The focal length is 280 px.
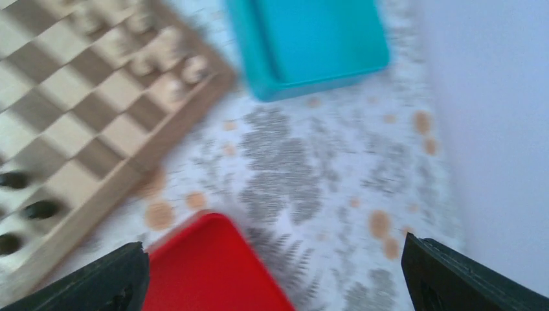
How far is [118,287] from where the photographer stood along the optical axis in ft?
0.260

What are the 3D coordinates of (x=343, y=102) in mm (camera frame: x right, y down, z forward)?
(95, -77, 388)

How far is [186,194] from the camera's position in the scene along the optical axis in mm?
298

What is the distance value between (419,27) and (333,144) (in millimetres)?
268

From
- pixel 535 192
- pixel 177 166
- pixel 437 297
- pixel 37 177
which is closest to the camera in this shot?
pixel 437 297

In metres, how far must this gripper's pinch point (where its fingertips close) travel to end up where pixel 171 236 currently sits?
0.212

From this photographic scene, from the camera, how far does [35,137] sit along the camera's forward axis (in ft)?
0.764

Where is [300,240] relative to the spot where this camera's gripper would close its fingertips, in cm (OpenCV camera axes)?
(2.9, 6.7, 24.7)

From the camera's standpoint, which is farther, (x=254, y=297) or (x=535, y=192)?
(x=535, y=192)

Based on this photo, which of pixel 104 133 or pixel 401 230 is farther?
pixel 401 230

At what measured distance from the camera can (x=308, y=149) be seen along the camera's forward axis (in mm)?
359

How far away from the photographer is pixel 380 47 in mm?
368

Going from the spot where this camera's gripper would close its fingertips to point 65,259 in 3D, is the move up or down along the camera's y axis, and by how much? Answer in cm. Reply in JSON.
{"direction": "down", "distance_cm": 5.3}

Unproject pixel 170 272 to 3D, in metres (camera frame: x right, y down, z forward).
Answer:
(-0.107, 0.117, 0.282)

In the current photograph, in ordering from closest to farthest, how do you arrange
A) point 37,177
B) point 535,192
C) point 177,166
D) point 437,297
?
point 437,297 < point 37,177 < point 177,166 < point 535,192

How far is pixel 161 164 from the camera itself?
0.957 feet

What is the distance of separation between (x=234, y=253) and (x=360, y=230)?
177 millimetres

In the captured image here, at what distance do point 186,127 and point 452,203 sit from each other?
0.428 meters

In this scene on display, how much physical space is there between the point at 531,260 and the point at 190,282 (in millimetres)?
436

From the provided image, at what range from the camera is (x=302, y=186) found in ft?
1.150

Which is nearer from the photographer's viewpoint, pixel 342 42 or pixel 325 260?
pixel 325 260

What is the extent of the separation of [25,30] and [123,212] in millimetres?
179

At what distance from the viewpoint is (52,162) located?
0.235 meters

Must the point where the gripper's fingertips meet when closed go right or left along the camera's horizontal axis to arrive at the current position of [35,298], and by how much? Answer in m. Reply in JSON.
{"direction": "left", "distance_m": 0.054}

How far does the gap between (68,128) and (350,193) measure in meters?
0.323

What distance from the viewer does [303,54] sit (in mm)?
370

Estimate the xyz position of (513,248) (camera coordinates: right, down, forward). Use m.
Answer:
(0.331, 0.126, 0.384)
